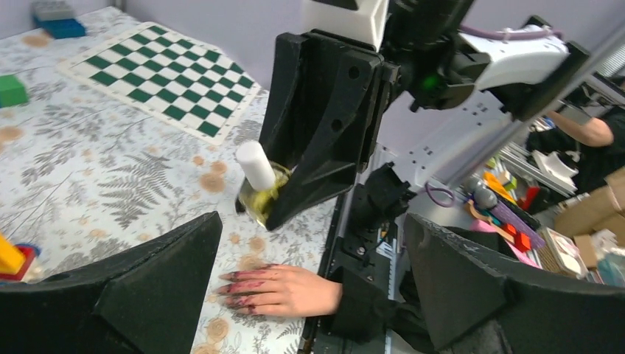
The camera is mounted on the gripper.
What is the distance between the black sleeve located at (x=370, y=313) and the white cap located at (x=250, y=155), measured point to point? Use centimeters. Approximately 38 centimeters.
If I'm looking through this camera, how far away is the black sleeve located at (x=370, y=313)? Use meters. Approximately 0.47 meters.
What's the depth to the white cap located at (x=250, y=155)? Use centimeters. Approximately 17 centimeters.
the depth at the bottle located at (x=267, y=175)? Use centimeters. Approximately 19 centimeters.
